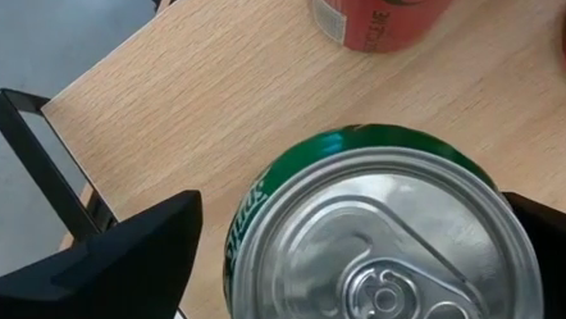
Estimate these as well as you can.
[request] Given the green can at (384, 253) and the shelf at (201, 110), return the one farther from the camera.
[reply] The shelf, by depth.
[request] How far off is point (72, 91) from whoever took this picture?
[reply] 208 millimeters.
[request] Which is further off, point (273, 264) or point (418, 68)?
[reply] Point (418, 68), it's more distant.
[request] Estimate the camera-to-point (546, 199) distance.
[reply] Its depth is about 187 millimeters.
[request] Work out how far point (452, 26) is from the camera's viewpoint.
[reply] Its depth is about 189 millimeters.
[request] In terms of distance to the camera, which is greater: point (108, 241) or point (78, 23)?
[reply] Point (78, 23), it's more distant.
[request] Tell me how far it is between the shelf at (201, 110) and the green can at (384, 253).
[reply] That's roughly 143 millimeters.
